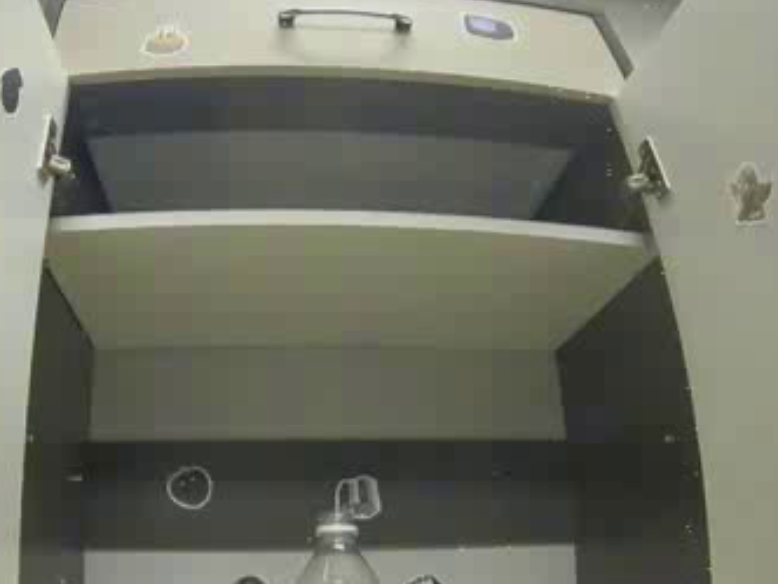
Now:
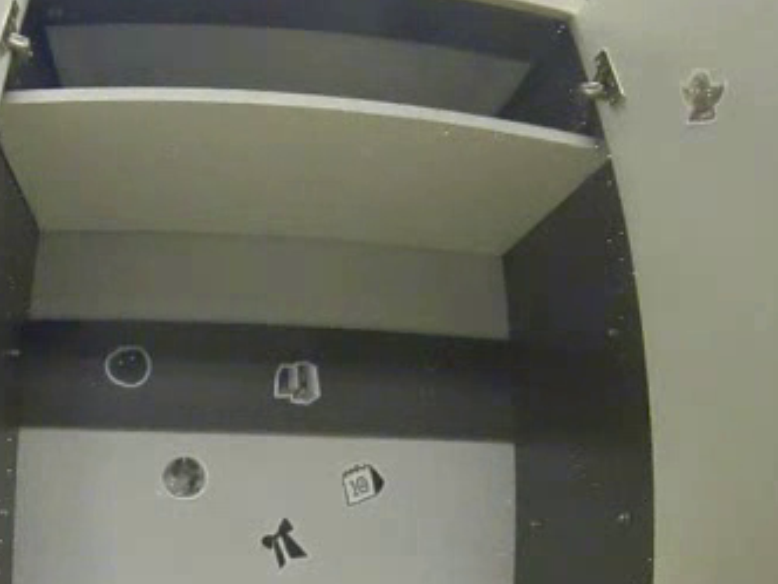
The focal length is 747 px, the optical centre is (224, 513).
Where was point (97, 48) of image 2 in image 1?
[139, 161]
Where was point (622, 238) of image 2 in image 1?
[674, 341]
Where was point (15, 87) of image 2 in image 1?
[61, 214]
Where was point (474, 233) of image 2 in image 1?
[526, 332]
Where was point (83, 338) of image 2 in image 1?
[144, 461]
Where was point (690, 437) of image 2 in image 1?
[746, 549]
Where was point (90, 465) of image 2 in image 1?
out of view
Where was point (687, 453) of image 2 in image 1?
[744, 565]
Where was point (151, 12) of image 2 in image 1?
[190, 122]
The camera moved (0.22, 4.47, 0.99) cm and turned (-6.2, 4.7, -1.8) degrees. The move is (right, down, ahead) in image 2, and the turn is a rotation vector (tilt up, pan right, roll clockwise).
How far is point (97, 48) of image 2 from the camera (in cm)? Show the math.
In image 1: (139, 161)
Lens distortion: too large to triangulate
Depth ≈ 54.4 cm
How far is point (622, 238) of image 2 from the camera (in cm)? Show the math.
In image 1: (674, 341)
Lens distortion: too large to triangulate
Depth ≈ 45.5 cm
